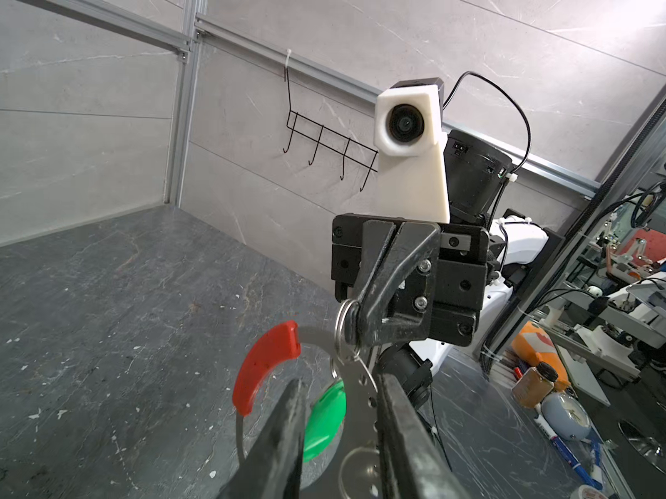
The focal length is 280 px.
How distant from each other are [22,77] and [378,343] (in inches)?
28.79

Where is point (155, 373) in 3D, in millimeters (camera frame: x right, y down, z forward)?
(-274, 179, 452)

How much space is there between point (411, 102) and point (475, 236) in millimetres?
84

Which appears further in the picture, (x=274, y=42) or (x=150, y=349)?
(x=274, y=42)

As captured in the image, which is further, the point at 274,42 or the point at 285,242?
the point at 285,242

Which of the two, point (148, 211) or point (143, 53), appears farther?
point (148, 211)

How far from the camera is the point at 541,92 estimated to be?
1.777 ft

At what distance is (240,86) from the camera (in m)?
0.736

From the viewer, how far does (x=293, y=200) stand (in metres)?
0.798

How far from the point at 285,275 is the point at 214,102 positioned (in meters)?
0.491

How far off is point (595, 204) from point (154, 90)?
1.039 metres

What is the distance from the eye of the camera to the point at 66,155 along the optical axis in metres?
0.596

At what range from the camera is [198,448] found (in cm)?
39.3

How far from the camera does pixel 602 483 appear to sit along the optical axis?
0.551 meters

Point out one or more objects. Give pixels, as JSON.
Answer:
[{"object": "keyring", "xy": [264, 371]}]

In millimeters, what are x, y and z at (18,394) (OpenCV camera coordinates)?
(-395, 170, 375)

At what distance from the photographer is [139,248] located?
26.08 inches

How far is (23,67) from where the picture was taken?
48.2 centimetres
